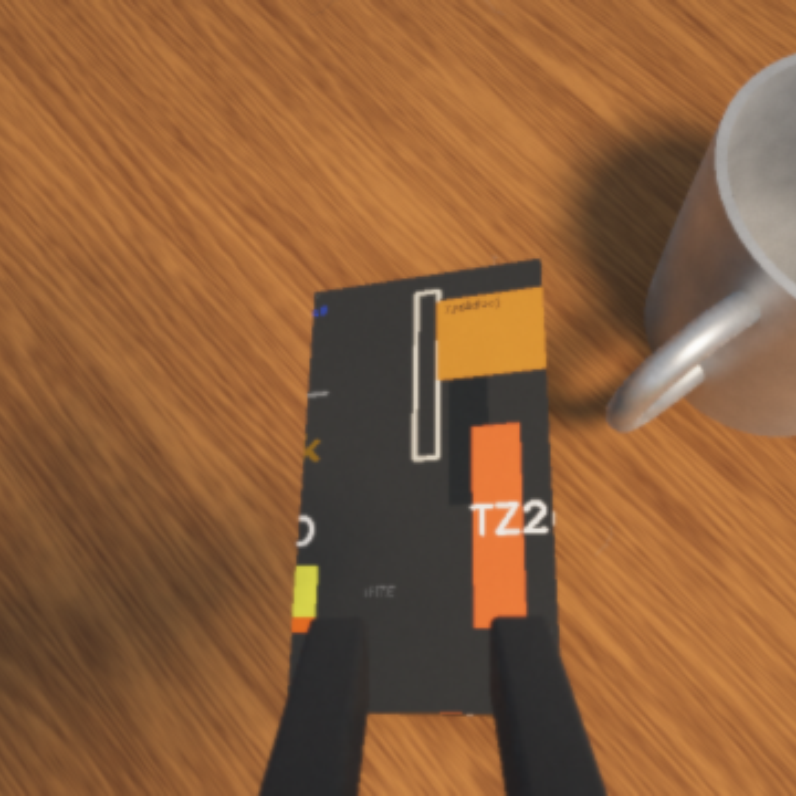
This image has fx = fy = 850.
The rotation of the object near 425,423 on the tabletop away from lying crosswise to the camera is 89°.
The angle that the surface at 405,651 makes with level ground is 21°.
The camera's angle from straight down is 23°.
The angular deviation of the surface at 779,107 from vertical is 4°.
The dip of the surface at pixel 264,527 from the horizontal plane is 0°.
